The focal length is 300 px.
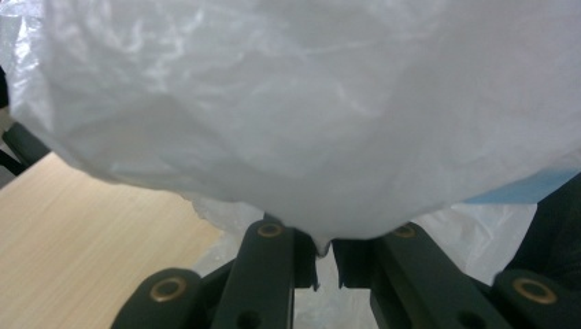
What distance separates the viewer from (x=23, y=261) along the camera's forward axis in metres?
0.348

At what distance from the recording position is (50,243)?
0.360 meters

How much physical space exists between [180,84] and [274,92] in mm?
22

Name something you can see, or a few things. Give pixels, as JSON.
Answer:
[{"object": "film", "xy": [302, 117]}]

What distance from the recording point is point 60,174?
1.451 feet

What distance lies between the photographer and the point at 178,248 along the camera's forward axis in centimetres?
33.2

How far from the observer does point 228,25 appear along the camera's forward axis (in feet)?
0.208

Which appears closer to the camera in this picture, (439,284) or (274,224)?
(439,284)

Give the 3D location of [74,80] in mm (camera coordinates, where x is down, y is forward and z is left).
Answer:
(-21, 72, 53)

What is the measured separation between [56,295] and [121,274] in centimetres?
6.8

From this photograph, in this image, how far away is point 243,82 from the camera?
2.52 inches

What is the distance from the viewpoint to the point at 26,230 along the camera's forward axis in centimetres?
37.8

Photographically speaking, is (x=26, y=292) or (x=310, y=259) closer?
(x=310, y=259)

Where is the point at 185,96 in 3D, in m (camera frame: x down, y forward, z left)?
(-0.015, 0.066, 0.023)

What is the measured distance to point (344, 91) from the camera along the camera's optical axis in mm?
61

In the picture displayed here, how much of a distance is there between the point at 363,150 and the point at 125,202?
1.319ft

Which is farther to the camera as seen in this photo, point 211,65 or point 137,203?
point 137,203

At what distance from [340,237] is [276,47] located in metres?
0.051
